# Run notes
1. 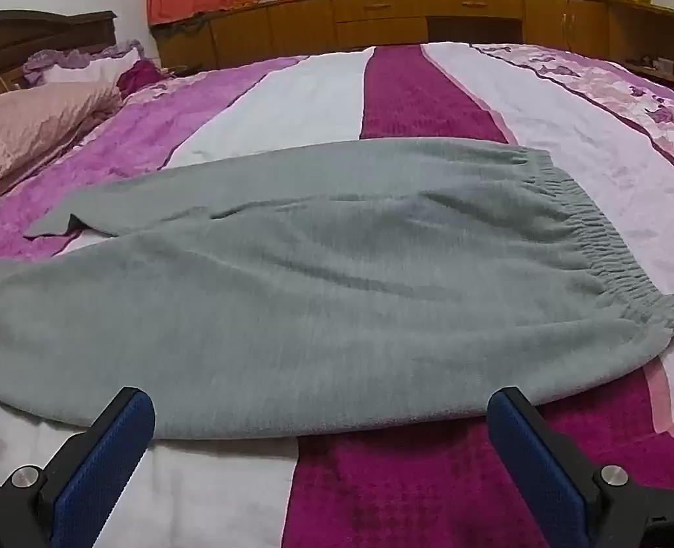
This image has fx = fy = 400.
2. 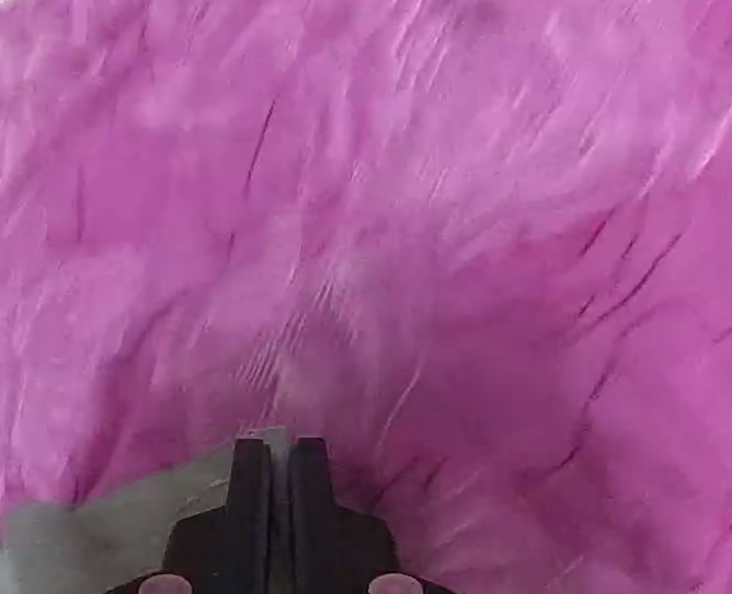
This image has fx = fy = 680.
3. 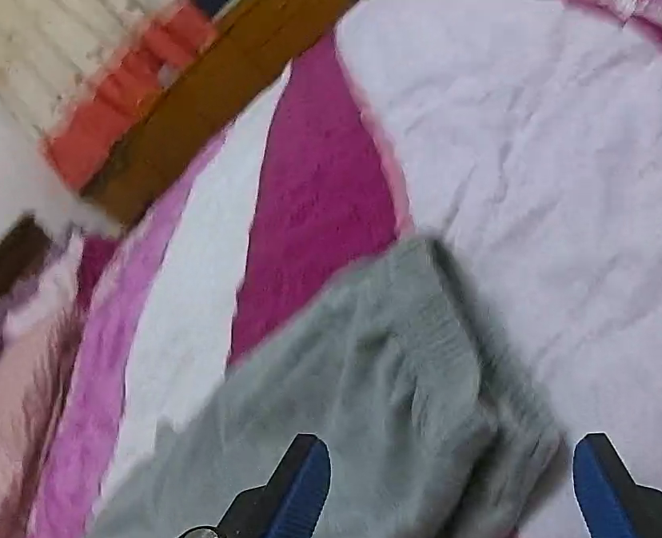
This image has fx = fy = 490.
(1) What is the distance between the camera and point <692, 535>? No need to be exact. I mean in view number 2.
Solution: about 111 mm
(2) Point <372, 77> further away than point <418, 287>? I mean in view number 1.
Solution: yes
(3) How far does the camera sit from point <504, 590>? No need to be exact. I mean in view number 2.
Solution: about 117 mm
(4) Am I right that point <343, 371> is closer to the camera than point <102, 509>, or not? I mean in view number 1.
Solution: no
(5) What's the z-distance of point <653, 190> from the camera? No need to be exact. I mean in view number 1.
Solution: about 286 mm
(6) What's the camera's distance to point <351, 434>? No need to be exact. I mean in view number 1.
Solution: about 165 mm
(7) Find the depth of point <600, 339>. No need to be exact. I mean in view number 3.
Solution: about 140 mm
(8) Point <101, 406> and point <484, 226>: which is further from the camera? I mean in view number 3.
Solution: point <101, 406>
